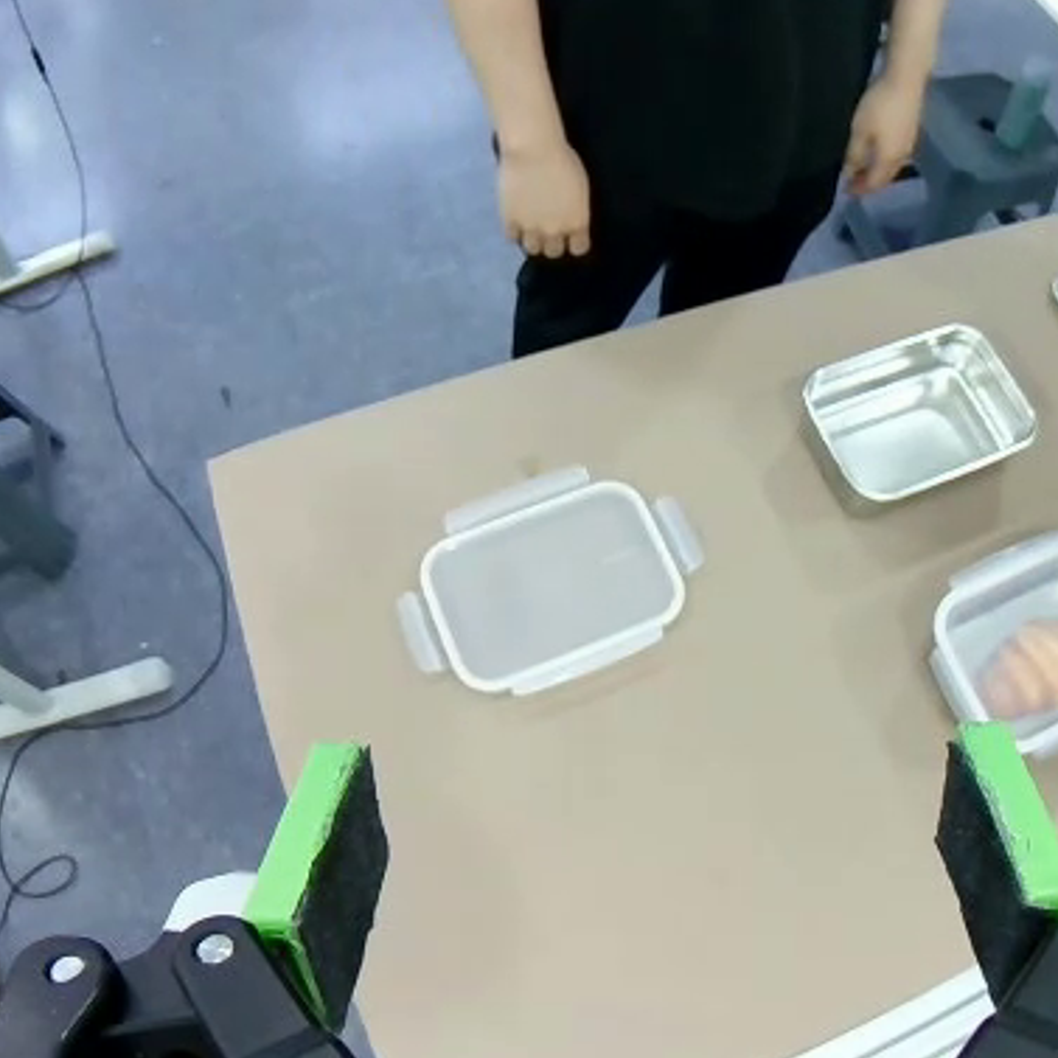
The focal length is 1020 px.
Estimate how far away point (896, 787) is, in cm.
73.0
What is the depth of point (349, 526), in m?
0.788
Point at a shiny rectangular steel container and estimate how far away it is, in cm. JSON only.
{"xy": [916, 413], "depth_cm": 88.3}
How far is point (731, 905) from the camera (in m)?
0.682
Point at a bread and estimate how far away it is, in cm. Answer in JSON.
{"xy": [1050, 660], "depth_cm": 74.4}
